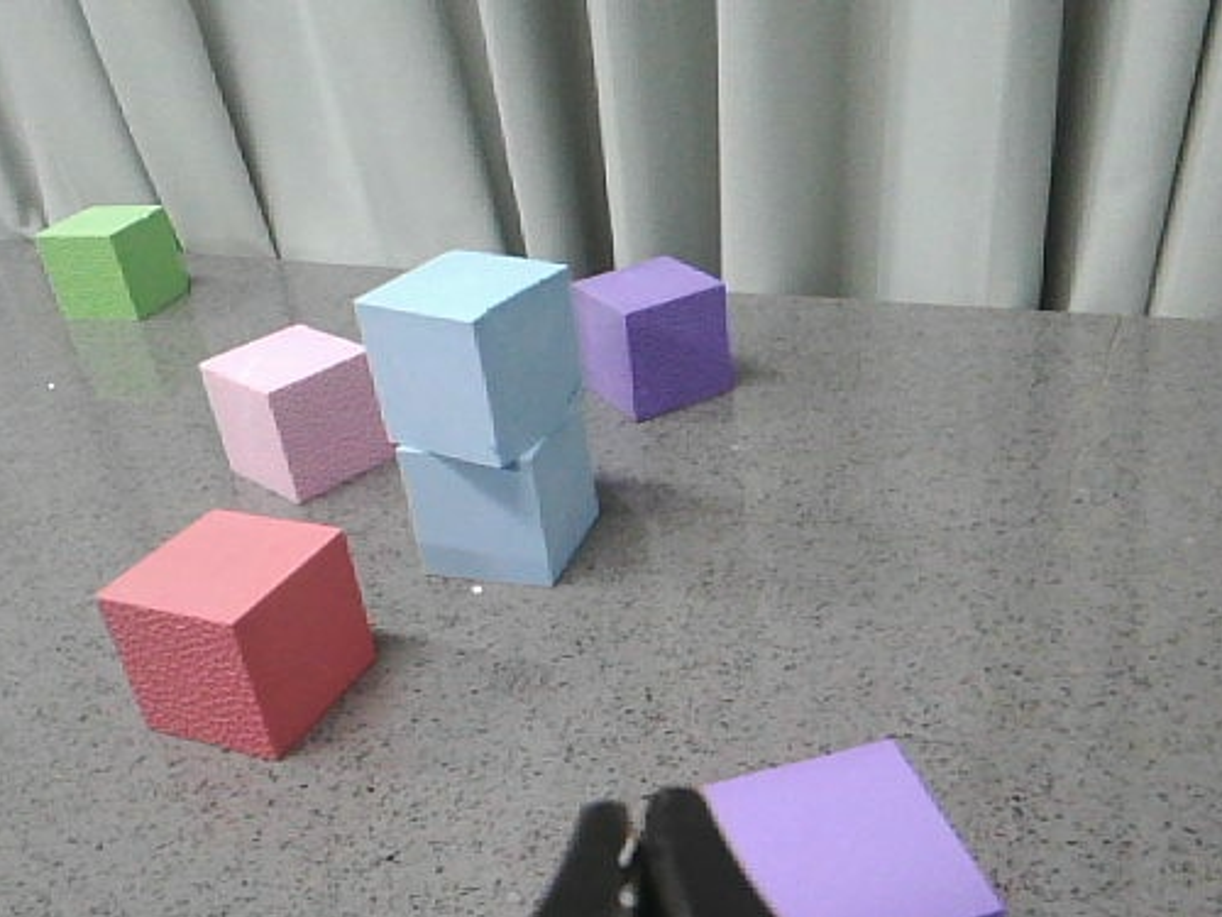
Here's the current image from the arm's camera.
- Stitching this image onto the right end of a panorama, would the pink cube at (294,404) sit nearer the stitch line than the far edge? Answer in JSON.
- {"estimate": "yes"}
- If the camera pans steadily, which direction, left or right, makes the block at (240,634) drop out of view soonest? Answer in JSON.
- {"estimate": "right"}
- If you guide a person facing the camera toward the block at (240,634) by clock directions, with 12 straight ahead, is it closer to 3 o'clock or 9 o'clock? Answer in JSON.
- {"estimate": "3 o'clock"}
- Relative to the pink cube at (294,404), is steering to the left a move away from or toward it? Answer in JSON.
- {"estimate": "toward"}
